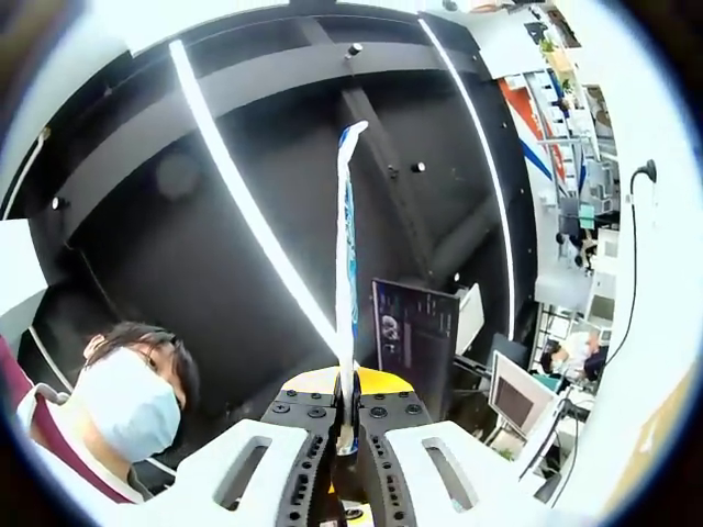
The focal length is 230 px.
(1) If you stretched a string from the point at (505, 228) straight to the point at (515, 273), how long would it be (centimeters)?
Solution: 110.6 centimeters
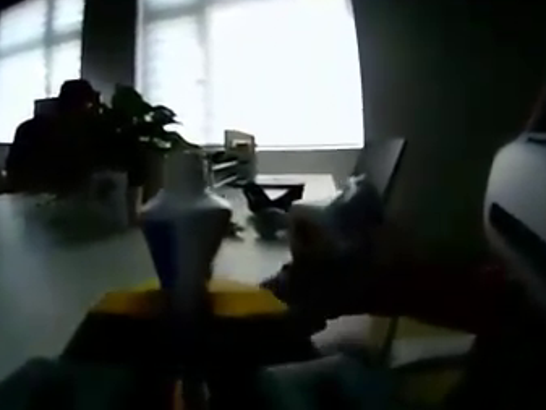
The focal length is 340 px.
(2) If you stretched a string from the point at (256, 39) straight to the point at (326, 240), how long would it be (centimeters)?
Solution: 257.5 centimeters
